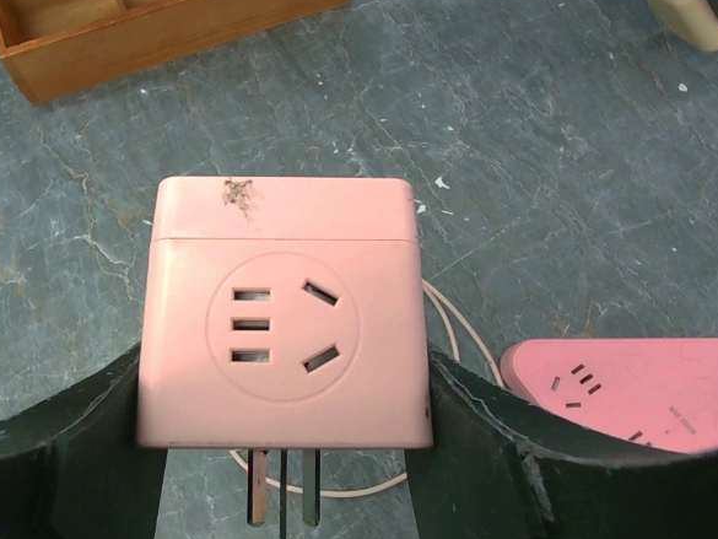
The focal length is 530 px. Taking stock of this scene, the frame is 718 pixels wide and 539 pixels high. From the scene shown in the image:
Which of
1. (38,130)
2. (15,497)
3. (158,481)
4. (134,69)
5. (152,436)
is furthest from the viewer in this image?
(134,69)

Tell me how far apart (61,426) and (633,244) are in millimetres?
371

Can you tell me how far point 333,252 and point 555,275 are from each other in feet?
0.903

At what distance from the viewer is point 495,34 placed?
42.8 cm

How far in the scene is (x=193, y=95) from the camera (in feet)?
1.254

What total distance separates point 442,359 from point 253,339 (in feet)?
0.140

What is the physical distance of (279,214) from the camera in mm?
113

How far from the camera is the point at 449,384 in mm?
103

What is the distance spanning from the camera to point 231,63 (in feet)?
1.300

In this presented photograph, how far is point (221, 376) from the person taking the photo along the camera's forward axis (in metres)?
0.101

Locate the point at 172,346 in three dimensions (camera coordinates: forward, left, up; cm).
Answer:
(10.1, 3.7, -1.5)

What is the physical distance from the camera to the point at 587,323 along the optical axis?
0.345m

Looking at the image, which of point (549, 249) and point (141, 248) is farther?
point (549, 249)

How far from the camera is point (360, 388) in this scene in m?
0.104

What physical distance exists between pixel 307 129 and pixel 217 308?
29.6cm

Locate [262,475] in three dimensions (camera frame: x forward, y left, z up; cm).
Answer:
(11.5, 2.2, -4.6)

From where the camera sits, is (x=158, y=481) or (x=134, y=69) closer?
(x=158, y=481)

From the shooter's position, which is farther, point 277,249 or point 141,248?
point 141,248

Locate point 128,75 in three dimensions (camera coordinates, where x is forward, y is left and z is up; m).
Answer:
(0.383, 0.174, 0.147)

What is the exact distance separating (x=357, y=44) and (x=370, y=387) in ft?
1.200

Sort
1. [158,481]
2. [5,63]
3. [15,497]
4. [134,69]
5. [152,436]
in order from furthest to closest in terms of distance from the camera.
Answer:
[134,69], [5,63], [158,481], [152,436], [15,497]

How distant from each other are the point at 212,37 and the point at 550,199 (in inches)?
10.66

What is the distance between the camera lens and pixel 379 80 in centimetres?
40.2
